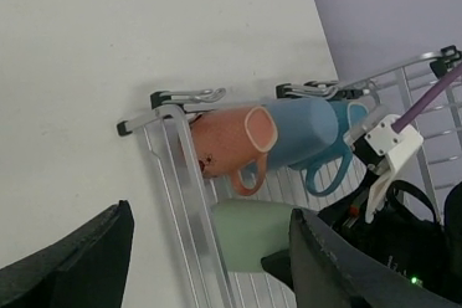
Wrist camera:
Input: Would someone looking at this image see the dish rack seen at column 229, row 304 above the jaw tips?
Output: No.
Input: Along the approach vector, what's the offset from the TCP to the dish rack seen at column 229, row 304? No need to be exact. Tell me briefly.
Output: Roughly 101 mm.
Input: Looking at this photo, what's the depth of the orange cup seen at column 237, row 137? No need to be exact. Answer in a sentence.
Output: It's about 460 mm away.
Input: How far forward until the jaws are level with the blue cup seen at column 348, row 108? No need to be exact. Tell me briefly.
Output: Roughly 325 mm ahead of the tips.
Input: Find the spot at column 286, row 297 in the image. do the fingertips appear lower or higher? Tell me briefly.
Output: The fingertips are higher in the image.
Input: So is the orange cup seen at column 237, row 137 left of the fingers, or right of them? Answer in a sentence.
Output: It's right for the orange cup seen at column 237, row 137.
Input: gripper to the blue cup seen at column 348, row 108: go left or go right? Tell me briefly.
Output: Going by the photo, right.
